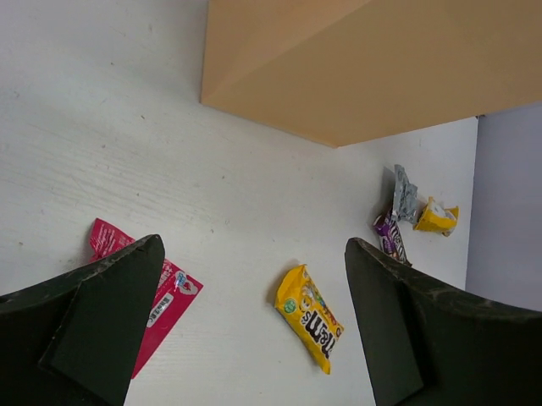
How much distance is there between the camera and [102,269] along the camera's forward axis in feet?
0.33

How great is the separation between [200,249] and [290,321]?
0.456 feet

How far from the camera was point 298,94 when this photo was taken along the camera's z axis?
0.29 m

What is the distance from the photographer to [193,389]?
1.011 feet

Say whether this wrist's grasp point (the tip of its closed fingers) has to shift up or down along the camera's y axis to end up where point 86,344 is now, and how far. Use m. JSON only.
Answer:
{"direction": "down", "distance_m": 0.021}

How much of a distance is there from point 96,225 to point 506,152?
917mm

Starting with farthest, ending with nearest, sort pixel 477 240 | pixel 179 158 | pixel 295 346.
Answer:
pixel 477 240
pixel 295 346
pixel 179 158

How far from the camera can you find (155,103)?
29.4cm

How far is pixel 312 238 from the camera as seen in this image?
1.371 ft

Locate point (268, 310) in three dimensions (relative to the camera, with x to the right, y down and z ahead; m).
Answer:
(0.004, 0.116, 0.369)

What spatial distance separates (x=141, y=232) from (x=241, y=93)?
150 millimetres

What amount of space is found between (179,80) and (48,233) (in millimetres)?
172

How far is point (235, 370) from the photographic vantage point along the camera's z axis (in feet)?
1.11

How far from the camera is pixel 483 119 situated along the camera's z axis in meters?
0.87

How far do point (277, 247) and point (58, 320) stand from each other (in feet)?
1.02

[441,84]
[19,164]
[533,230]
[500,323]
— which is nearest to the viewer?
[500,323]

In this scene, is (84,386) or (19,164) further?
(19,164)

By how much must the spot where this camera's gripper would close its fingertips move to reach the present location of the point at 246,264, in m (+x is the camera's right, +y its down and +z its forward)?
(-0.014, 0.045, 0.202)

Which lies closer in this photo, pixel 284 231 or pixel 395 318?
pixel 395 318

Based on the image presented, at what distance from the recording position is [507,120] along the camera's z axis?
82.3cm

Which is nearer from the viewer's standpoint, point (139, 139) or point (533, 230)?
point (139, 139)

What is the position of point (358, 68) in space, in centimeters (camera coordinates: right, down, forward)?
(6.9, -10.1, 24.2)

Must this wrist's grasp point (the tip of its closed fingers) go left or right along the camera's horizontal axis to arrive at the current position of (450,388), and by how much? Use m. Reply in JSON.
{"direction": "right", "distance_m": 0.044}

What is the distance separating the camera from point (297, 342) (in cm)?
39.6

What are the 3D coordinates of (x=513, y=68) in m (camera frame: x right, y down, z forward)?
(0.173, -0.095, 0.228)

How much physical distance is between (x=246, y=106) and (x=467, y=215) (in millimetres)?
656

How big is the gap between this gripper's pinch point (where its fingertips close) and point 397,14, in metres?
0.15
